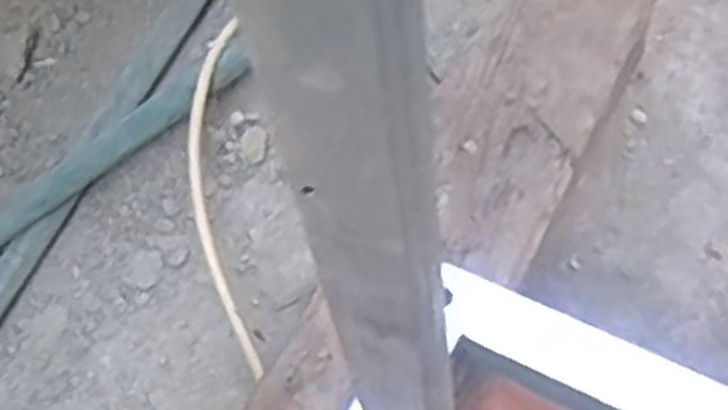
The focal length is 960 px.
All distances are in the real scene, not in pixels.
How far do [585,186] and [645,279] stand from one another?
0.063m

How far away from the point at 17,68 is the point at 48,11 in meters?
0.045

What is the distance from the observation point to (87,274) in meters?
0.553

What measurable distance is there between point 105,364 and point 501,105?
0.267 m

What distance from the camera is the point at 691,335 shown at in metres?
0.552

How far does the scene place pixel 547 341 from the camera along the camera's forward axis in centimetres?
42.6

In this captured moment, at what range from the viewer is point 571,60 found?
0.542m

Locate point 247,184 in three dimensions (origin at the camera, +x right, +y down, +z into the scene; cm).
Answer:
(-7.0, -1.2, 57.9)

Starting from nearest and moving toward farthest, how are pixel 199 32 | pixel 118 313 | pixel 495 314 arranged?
pixel 495 314 → pixel 118 313 → pixel 199 32

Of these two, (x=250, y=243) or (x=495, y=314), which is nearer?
(x=495, y=314)

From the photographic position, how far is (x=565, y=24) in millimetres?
553

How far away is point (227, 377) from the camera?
0.550 meters

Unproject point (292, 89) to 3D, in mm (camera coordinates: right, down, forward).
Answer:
(-45, -72, 599)

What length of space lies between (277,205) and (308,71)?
0.294 feet

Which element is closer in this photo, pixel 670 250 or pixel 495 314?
pixel 495 314

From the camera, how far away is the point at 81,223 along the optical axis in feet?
1.821

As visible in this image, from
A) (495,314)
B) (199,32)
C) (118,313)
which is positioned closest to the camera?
(495,314)

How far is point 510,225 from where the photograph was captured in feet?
1.621

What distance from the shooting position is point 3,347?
53.7 cm

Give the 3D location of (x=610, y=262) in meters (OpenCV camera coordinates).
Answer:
(0.141, 0.033, 0.565)

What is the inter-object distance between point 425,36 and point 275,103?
104 mm

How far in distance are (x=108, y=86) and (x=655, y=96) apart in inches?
13.19
